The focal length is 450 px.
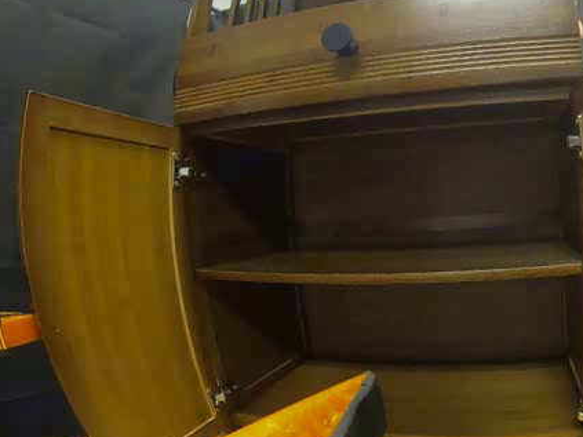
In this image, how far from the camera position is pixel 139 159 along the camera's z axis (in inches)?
23.39

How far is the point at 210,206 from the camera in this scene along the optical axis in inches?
28.08

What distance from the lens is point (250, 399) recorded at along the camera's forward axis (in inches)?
28.81

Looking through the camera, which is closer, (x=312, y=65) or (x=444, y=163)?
(x=312, y=65)

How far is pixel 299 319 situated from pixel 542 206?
1.867 ft

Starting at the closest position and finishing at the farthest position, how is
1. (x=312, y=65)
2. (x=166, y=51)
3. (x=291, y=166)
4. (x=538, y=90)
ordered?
1. (x=538, y=90)
2. (x=312, y=65)
3. (x=291, y=166)
4. (x=166, y=51)

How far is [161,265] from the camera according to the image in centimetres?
62.8

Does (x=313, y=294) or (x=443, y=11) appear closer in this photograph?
(x=443, y=11)

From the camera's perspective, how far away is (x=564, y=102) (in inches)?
16.93

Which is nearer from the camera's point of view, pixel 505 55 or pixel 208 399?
pixel 505 55

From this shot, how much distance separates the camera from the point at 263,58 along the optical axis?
554mm

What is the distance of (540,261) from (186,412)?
1.860 ft

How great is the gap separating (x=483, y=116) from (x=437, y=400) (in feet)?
1.745

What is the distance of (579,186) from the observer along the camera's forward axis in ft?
1.413

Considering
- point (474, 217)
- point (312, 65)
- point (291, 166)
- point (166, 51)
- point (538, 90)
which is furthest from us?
point (166, 51)

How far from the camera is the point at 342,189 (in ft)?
2.988

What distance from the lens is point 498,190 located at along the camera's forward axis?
74.4 cm

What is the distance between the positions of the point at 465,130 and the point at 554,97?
0.355m

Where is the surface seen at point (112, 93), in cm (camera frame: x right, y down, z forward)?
(-60.5, -40.2, 128.2)

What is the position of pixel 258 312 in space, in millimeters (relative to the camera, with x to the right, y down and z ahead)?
(-71, 193, 815)

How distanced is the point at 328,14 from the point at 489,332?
0.711 meters

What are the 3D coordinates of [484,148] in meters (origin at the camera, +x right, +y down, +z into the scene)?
(0.353, -0.149, 0.751)

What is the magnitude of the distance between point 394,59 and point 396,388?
626mm
